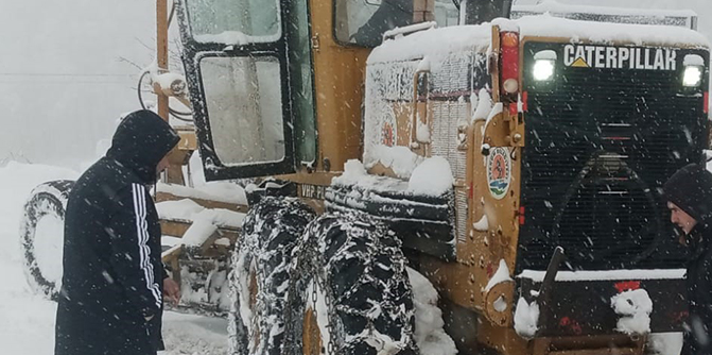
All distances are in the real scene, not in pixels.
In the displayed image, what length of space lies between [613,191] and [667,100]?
0.54 meters

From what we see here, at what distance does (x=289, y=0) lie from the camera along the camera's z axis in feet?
21.1

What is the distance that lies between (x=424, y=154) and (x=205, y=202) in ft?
11.1

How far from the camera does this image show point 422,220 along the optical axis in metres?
5.11

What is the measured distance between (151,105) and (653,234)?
5753 mm

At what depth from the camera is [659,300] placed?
4.85 metres

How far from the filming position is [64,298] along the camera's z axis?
12.5 ft

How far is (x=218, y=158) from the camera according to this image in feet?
22.1

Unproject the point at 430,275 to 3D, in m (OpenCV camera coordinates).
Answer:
(0.41, 0.55, 5.42)

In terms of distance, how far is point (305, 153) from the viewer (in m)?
6.57

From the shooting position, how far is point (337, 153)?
6.25m

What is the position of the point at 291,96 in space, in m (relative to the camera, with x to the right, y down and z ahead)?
(-0.45, -0.56, 6.58)

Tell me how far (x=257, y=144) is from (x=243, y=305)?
3.85 ft

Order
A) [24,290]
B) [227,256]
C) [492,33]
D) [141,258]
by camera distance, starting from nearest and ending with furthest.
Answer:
[141,258] < [492,33] < [227,256] < [24,290]

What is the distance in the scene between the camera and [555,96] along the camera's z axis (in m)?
4.71

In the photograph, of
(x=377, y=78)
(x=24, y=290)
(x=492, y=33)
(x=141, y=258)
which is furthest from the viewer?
(x=24, y=290)

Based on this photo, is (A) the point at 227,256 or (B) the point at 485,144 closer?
(B) the point at 485,144

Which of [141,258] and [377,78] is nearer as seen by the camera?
[141,258]

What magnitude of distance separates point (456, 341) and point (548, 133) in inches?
50.5

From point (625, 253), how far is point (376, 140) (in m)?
1.70

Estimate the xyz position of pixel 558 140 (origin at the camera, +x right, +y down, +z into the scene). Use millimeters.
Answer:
(975, -176, 4724)

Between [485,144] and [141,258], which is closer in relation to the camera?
[141,258]

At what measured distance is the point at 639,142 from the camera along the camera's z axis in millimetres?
4897
